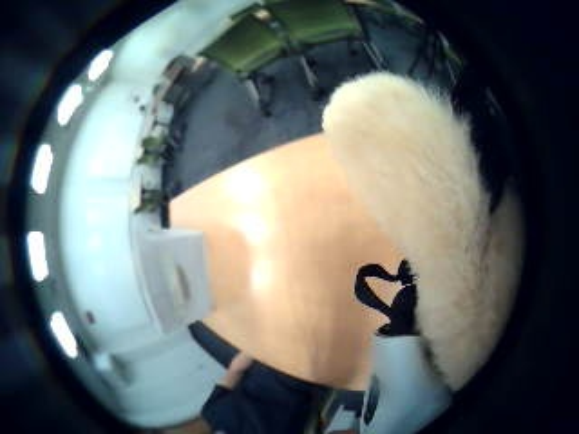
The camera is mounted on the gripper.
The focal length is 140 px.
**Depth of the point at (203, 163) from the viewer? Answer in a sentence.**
As far as I can tell, the point at (203, 163) is 1.840 m from the camera.

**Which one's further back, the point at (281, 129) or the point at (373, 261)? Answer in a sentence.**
In terms of distance to the camera, between the point at (281, 129) and the point at (373, 261) the larger belongs to the point at (281, 129).

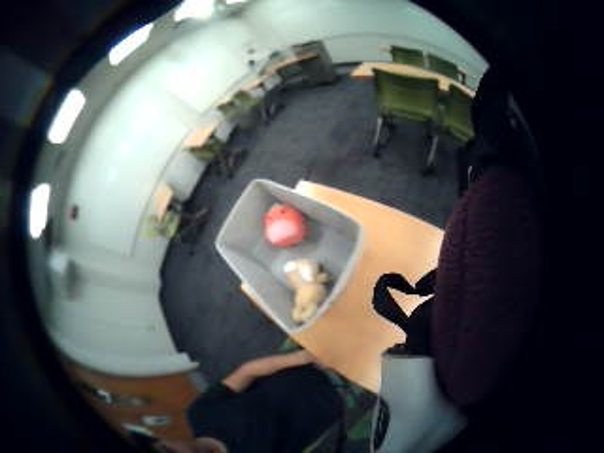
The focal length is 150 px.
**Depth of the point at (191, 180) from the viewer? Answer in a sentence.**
As far as I can tell, the point at (191, 180) is 2.741 m from the camera.

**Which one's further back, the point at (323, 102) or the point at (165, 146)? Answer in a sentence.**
In terms of distance to the camera, between the point at (323, 102) and the point at (165, 146) the larger belongs to the point at (165, 146).

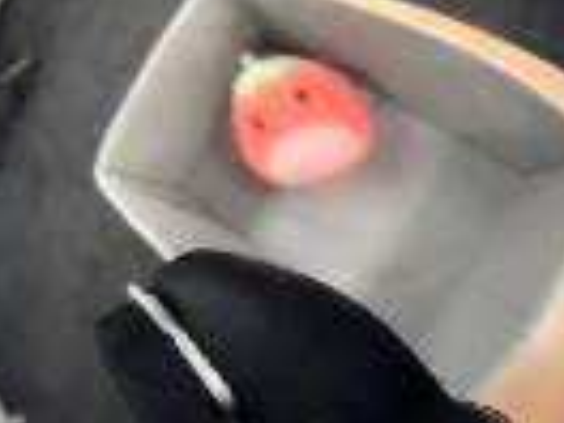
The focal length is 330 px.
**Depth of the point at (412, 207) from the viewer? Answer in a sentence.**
As far as I can tell, the point at (412, 207) is 0.364 m from the camera.

